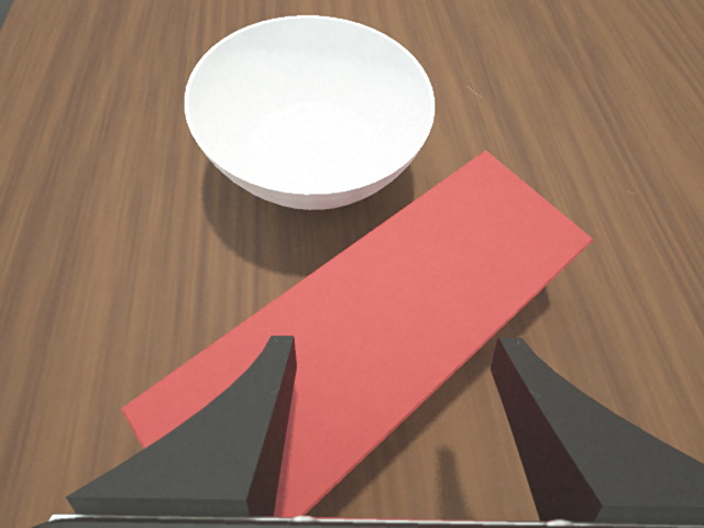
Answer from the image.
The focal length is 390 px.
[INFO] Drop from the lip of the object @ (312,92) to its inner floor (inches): 1.4 inches
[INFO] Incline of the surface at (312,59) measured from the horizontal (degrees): 63 degrees
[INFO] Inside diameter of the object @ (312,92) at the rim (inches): 4.1 inches
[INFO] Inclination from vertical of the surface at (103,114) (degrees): 90 degrees
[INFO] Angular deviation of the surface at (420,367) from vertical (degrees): 90 degrees
